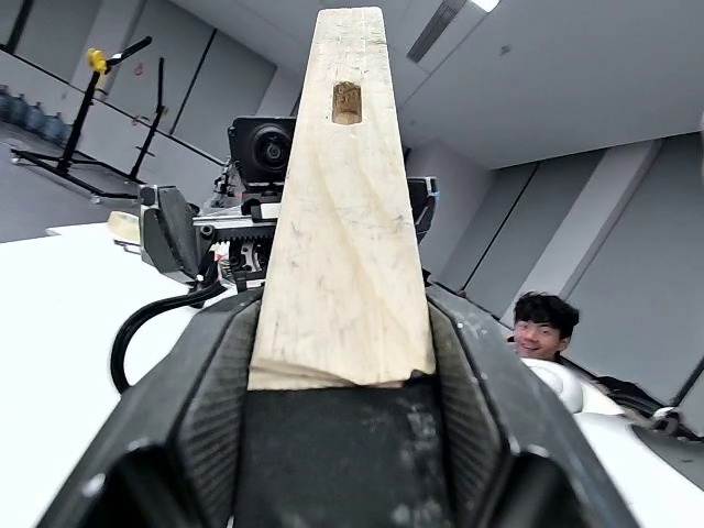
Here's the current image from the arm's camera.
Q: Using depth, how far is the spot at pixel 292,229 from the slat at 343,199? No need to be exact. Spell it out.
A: two centimetres
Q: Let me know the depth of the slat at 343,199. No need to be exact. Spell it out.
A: ten centimetres
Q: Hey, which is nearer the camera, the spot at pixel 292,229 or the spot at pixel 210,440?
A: the spot at pixel 210,440
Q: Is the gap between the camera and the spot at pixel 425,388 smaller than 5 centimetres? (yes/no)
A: no
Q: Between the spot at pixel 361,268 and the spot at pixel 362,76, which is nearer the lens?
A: the spot at pixel 361,268
